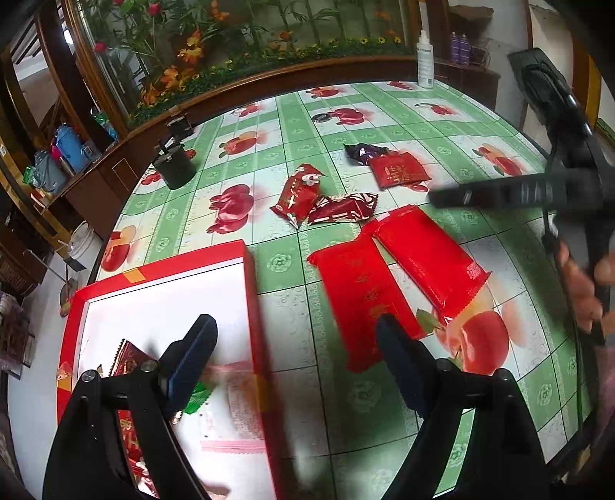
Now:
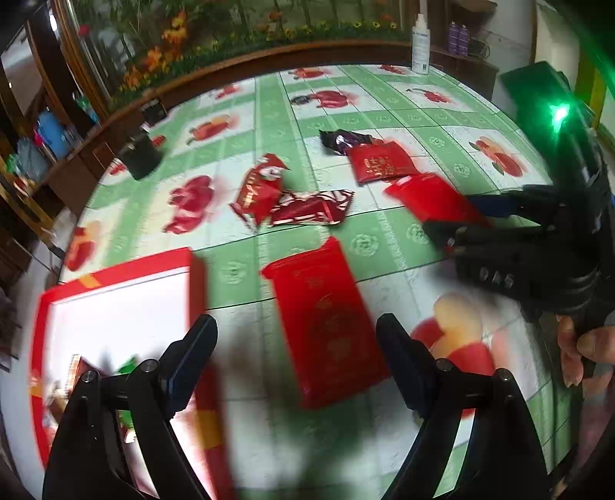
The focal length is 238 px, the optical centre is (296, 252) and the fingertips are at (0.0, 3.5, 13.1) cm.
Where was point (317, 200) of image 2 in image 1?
[349, 200]
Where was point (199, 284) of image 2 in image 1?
[250, 273]
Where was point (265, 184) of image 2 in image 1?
[304, 189]
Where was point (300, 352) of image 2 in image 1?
[345, 324]
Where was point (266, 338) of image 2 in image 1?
[314, 314]
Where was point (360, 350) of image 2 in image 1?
[397, 320]
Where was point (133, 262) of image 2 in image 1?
[185, 255]
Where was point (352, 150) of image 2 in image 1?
[373, 160]
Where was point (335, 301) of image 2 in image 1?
[372, 281]
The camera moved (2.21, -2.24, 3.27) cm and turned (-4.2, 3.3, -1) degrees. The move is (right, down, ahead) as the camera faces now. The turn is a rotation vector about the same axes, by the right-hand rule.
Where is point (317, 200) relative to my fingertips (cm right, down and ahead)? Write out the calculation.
In image 1: (349, 200)
Lens distortion: too large to triangulate
Estimated depth ≈ 17.7 cm
Right of the camera = (x - centre x) × depth / focal length = (317 - 296) × 17.7 / 238 = 1.6 cm
Down from the camera = (y - centre y) × depth / focal length = (200 - 252) × 17.7 / 238 = -3.9 cm
Offset = (right, down, depth) - fingertips = (1.6, -3.9, 17.7) - (0.0, 3.5, 13.1) = (1.6, -7.4, 4.6) cm
Between the fingers? no
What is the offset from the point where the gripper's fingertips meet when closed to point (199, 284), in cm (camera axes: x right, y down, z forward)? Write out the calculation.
In image 1: (250, 273)
Lens distortion: too large to triangulate
Estimated depth ≈ 16.4 cm
Right of the camera ≈ -7.2 cm
Down from the camera ≈ 2.4 cm
Offset = (right, down, depth) - fingertips = (-7.2, 2.4, 16.4) - (0.0, 3.5, 13.1) = (-7.2, -1.1, 3.3) cm
Between the fingers? no
